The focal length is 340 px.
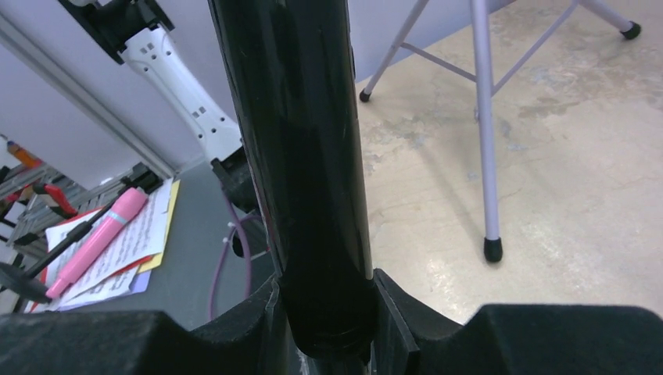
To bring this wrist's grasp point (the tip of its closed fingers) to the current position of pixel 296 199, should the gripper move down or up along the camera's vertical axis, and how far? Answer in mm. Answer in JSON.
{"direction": "up", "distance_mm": 34}

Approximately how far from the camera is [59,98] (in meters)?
0.685

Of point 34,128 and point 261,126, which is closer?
point 261,126

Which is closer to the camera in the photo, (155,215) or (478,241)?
(478,241)

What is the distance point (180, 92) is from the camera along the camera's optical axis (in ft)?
1.373

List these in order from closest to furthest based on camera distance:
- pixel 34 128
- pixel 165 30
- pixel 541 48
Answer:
pixel 165 30 < pixel 541 48 < pixel 34 128

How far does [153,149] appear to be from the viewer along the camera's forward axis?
707 millimetres

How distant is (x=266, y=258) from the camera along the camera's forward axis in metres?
0.500

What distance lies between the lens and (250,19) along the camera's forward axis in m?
0.070

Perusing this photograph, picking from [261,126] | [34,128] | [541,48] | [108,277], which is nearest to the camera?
[261,126]

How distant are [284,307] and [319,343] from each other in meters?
0.028

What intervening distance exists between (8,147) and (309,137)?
60.46 inches

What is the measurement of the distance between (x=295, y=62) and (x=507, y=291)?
0.359 metres

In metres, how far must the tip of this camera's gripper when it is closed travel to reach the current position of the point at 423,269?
0.283

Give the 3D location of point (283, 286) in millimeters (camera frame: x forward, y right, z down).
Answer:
(108, -17, 30)

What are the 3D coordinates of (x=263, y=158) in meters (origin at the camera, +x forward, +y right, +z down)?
(0.089, -0.019, -0.009)

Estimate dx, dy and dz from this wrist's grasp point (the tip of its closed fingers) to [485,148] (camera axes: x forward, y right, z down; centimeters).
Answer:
(20.4, 15.5, -8.0)

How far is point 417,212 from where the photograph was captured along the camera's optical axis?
452 millimetres

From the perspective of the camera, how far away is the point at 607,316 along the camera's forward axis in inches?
1.31

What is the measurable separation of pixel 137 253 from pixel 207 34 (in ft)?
1.343

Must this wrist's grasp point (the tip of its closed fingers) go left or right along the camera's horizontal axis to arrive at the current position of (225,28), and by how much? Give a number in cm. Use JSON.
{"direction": "left", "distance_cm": 2.3}

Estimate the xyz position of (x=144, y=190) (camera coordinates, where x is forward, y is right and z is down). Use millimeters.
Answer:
(710, -407, -3)

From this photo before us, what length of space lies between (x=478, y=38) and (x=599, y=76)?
0.266 m

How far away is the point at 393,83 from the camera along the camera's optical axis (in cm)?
64.7

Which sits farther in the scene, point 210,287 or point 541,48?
point 541,48

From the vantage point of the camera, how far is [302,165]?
0.086m
